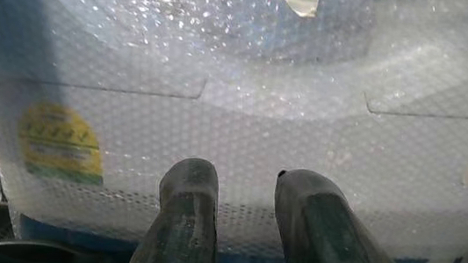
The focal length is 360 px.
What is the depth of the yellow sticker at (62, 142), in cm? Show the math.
Actual size ≈ 7.7 cm
Opposite edges: (19, 135), (99, 148)
Size in the image = √((99 - 19)² + (148 - 135)²) = 81 px
Depth = focal length × actual size / size in the image = 360 × 7.7 / 81 = 34.2 cm
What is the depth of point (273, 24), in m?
0.27
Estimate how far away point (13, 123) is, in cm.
32.3
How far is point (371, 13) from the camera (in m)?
0.27
